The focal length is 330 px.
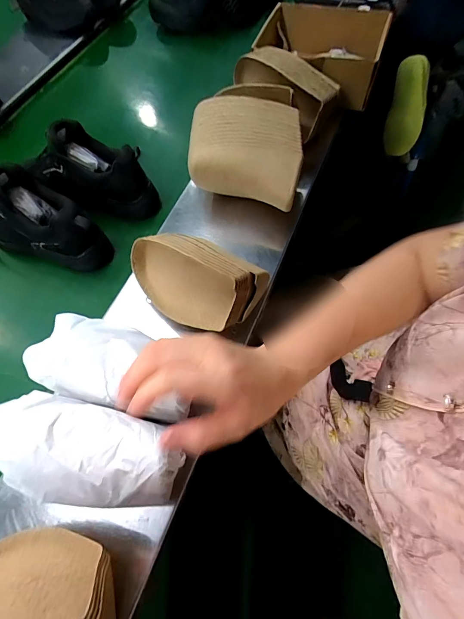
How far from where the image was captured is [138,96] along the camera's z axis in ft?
3.90

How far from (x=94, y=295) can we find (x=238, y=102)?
17.00 inches

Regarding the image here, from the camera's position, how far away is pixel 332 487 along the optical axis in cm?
51.6

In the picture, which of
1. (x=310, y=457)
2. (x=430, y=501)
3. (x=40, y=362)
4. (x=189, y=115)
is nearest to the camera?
(x=430, y=501)

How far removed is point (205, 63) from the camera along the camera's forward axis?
98.9cm

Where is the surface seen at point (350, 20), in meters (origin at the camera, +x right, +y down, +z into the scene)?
(0.271, -0.660, 0.744)

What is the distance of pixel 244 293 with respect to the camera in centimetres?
47.1

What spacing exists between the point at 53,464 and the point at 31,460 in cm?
2.3

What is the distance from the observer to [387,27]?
82.7cm

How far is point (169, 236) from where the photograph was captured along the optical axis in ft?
1.59

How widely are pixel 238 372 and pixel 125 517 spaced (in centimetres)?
30.8

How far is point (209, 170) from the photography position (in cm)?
53.5

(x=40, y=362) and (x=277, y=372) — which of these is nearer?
(x=277, y=372)

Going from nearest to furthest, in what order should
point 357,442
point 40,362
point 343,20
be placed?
1. point 40,362
2. point 357,442
3. point 343,20

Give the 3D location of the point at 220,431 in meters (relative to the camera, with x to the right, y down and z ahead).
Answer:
(-0.008, 0.086, 0.231)

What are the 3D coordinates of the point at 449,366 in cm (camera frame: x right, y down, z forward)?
(18.9, 4.9, 28.4)

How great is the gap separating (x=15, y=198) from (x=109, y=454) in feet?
1.51

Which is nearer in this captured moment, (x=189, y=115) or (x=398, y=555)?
(x=398, y=555)

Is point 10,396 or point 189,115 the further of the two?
point 189,115

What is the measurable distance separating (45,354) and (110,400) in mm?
100

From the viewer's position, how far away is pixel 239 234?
0.66 metres

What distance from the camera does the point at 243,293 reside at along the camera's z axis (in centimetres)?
46.9

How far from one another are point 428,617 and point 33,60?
4.269 feet
